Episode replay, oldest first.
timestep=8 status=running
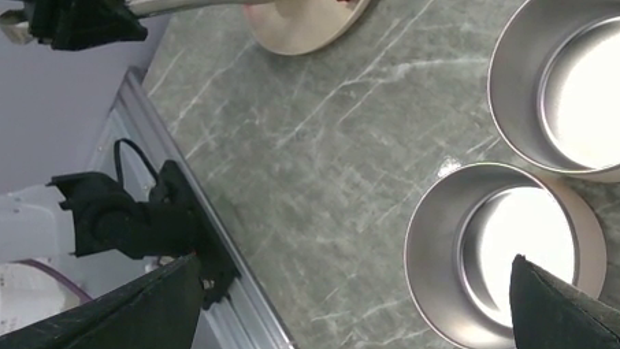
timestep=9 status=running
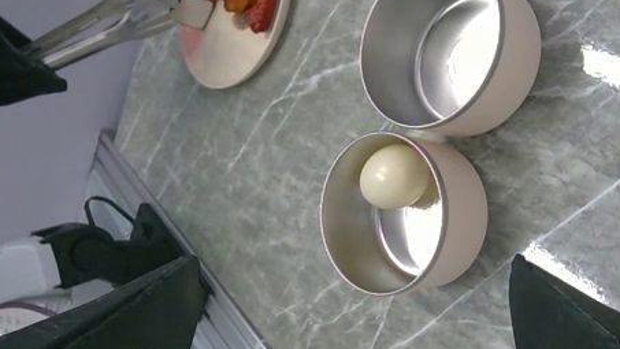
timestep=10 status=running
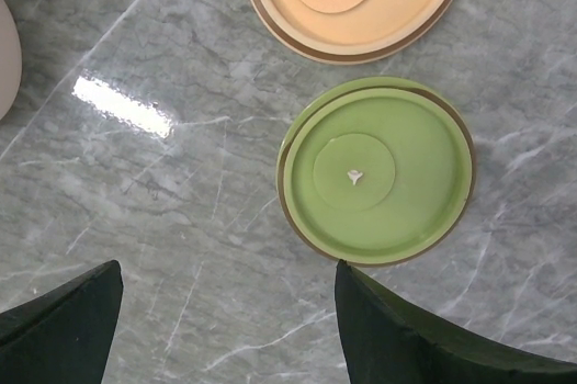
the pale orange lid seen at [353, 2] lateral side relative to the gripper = Right
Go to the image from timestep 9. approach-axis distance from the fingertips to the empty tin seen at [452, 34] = 0.281 m
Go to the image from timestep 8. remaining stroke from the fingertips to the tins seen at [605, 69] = 0.204 m
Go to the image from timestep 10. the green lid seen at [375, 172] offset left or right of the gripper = Right 0.083 m
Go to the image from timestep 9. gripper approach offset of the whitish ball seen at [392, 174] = 0.192 m
